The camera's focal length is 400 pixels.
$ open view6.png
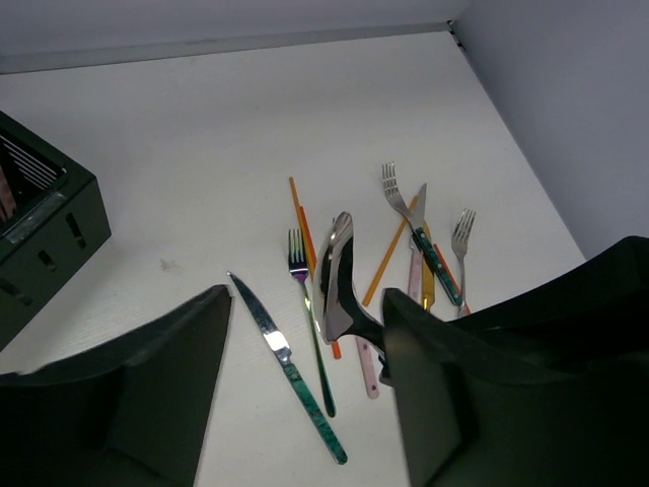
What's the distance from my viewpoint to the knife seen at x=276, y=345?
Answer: 42.3 cm.
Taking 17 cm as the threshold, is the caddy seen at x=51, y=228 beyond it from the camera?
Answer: Yes.
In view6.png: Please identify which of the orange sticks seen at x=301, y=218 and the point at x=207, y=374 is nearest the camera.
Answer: The point at x=207, y=374.
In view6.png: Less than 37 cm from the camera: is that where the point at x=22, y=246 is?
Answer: Yes.
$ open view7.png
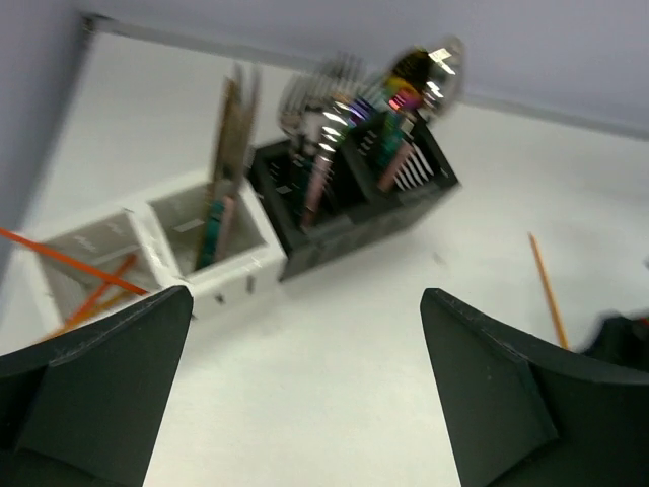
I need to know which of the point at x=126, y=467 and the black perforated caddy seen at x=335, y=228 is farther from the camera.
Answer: The black perforated caddy seen at x=335, y=228.
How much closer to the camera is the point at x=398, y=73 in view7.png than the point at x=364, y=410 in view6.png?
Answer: 7.8 cm.
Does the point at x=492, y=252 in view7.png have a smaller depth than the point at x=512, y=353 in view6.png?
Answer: No.
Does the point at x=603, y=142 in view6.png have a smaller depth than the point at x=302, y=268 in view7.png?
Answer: No.
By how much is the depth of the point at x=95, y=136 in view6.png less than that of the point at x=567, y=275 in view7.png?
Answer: 10.8 cm.
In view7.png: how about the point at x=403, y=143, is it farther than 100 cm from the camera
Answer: No.
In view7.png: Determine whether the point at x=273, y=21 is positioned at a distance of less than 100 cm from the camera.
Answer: Yes.
